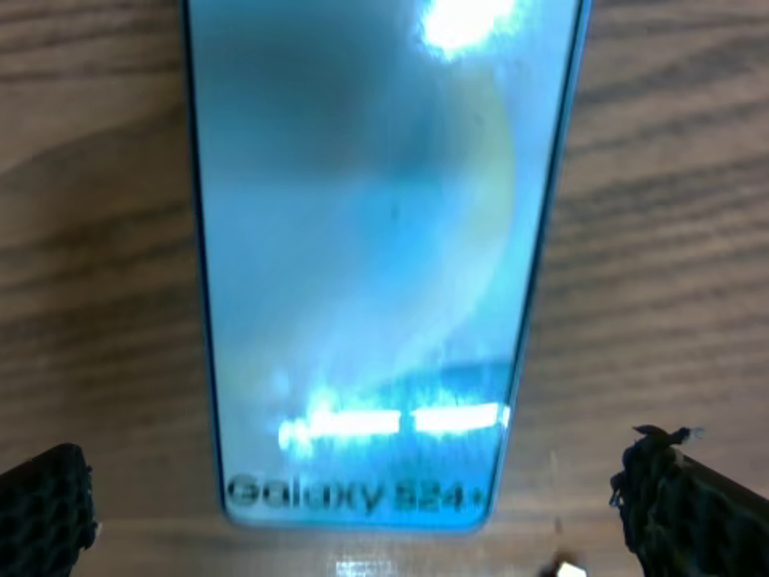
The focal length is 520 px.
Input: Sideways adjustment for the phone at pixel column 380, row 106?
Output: Right by 0.008m.
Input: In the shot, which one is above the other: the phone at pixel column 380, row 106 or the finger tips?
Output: The phone at pixel column 380, row 106.
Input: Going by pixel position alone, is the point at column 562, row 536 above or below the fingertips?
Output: Below.
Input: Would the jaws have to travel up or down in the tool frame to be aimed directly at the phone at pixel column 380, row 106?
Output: Up.
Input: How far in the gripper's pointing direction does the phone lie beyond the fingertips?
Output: 0.035m.
